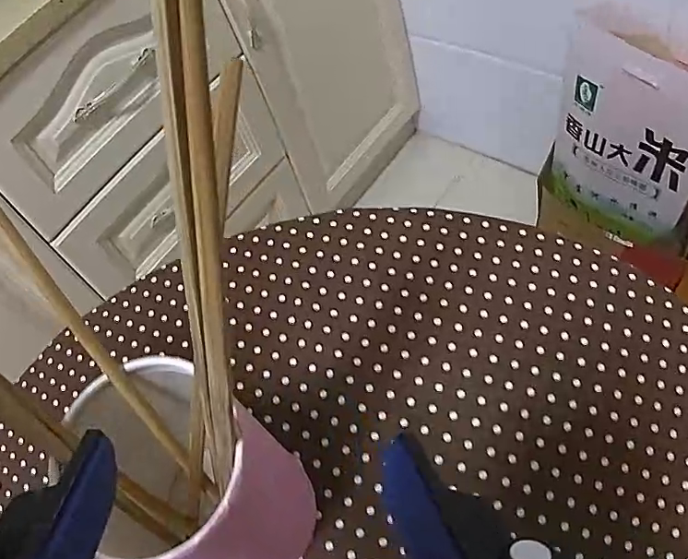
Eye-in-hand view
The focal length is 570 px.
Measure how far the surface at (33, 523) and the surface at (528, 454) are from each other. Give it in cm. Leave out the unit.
23.3
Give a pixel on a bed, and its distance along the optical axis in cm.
bed not found
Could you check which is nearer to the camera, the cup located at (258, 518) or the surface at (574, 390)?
cup located at (258, 518)
